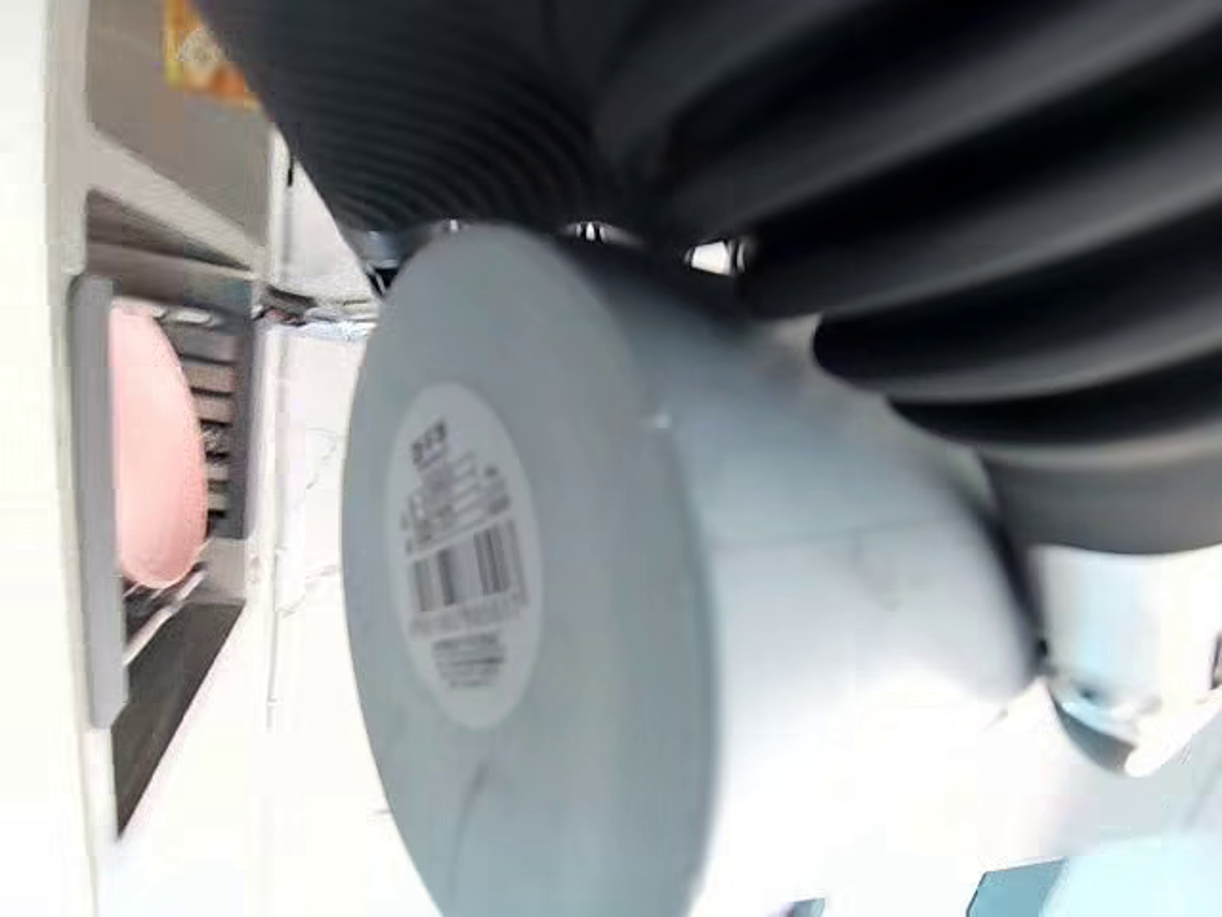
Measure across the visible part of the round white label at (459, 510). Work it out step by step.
Actual size: about 4.4 cm
Edges: (445, 385), (485, 726)
Apparent size = sqrt((485 - 445)^2 + (726 - 385)^2) = 343 px
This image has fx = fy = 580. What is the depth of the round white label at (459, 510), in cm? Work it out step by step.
Distance from the camera = focal length * actual size / apparent size = 580 * 4.4 / 343 = 7.4 cm
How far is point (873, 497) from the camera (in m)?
0.060
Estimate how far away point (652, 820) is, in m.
0.053
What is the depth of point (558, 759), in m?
0.064
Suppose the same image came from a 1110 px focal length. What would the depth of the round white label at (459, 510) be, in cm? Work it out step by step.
Distance from the camera = focal length * actual size / apparent size = 1110 * 4.4 / 343 = 14.2 cm
